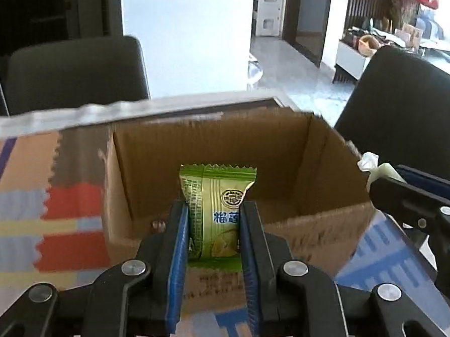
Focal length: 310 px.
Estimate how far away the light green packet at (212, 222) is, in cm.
12.8
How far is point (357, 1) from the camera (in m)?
2.199
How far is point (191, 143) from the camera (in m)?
0.332
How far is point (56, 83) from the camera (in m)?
0.698
